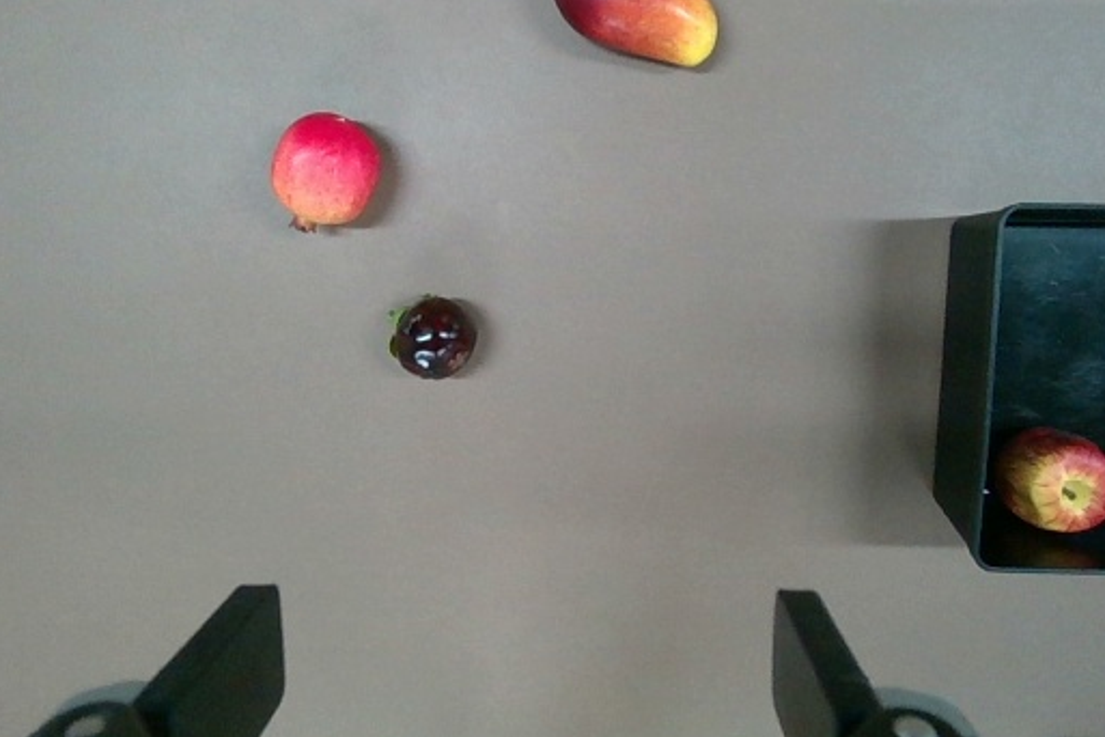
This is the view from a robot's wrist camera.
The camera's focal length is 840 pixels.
**Question:** If someone named the wrong side of the apple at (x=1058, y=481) for the round fruit at (x=326, y=162) from the camera's view, which side would a correction say: right or left?
**Answer:** left

**Question:** Excluding the object nearer the right edge of the view, which one remains, the round fruit at (x=326, y=162) or the apple?
**Answer:** the round fruit

**Question:** If this photo were printed and then turned round through a full circle, which side would the box at (x=1062, y=291) be on, left or right?
**Answer:** right

